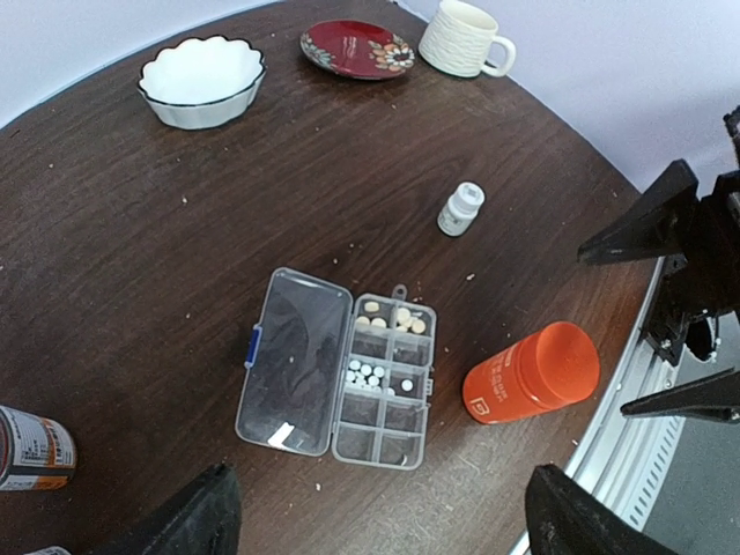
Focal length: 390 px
<question>If the gripper must avoid moving toward the small white bottle seen at [458, 213], should it shift left or right in the camera image?</question>
<answer>left</answer>
<question>A rangefinder aimed at the orange bottle seen at [546, 372] accidentally measured the small white bottle seen at [458, 213] instead. Is the resulting reading for the orange bottle seen at [546, 372] too high or too low?</question>
<answer>too high</answer>
<question>Would a depth camera at this viewpoint give the small white bottle seen at [458, 213] a greater depth reading than the orange bottle seen at [546, 372]?</question>
<answer>yes</answer>
